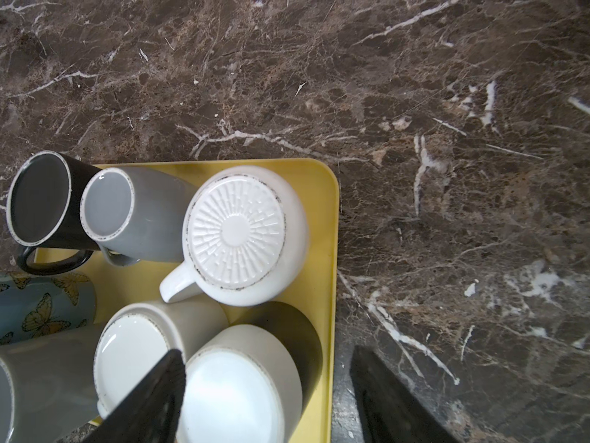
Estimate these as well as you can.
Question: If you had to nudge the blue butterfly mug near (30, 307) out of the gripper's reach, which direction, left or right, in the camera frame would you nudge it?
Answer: Left

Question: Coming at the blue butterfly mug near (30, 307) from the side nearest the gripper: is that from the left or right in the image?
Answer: Right

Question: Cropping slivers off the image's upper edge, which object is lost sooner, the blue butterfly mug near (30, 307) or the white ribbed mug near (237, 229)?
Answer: The white ribbed mug

